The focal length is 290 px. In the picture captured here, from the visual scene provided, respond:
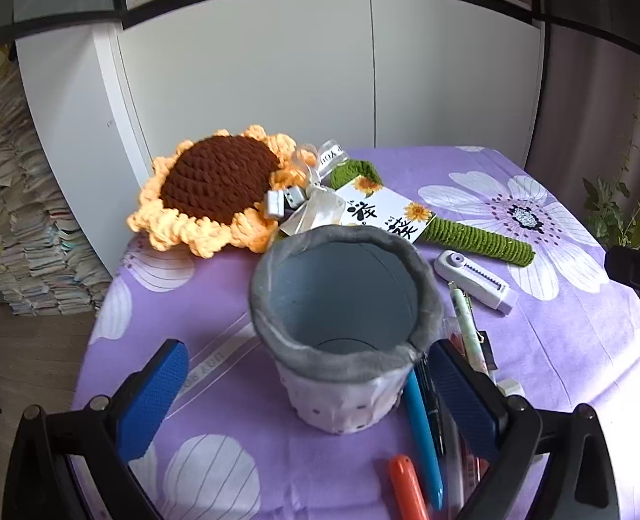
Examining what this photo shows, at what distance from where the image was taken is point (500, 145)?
0.655 metres

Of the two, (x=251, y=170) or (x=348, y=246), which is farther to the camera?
(x=251, y=170)

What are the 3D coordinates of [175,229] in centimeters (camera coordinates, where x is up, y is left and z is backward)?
(2.7, 12.6, -22.7)

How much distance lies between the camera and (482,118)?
0.594 metres

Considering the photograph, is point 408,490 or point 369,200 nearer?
point 408,490

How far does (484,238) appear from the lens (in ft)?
0.744

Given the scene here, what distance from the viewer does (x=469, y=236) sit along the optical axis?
230 millimetres

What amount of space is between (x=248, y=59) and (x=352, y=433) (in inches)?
23.47

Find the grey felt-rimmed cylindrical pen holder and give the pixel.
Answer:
(343, 328)

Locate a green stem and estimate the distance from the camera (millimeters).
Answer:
(481, 241), 227 millimeters

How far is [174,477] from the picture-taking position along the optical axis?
0.118 m

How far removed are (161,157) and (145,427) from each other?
332 millimetres

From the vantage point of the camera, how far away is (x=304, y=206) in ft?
0.707

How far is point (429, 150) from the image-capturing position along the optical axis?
16.09 inches

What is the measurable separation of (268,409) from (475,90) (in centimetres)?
76.3

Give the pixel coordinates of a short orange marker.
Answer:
[411,505]

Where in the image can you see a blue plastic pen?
(424,440)

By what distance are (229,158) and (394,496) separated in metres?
0.293

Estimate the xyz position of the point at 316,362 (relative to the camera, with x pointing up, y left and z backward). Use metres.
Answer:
(-0.030, 0.001, -0.080)

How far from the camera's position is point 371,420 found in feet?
0.435

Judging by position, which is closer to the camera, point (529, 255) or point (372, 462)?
point (372, 462)
